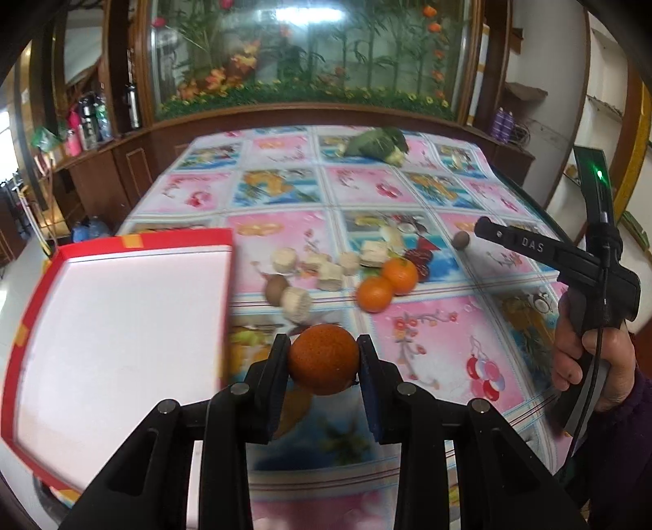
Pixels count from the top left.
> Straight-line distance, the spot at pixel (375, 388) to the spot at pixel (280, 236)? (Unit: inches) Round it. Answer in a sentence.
The distance of the spot at pixel (375, 388) from the spot at pixel (280, 236) is about 9 inches.
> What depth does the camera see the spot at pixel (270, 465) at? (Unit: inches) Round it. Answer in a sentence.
From the lens, the spot at pixel (270, 465) is about 5 inches away.
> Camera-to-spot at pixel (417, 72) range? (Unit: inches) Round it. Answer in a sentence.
The spot at pixel (417, 72) has a depth from the camera of 40 inches.
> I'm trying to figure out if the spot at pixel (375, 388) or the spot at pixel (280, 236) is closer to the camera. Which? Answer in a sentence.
From the camera's viewpoint, the closer of the spot at pixel (375, 388) and the spot at pixel (280, 236) is the spot at pixel (375, 388).
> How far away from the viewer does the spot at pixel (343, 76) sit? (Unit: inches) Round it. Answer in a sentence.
The depth at the spot at pixel (343, 76) is 40 inches.
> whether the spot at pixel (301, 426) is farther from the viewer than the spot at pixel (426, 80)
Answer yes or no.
No.
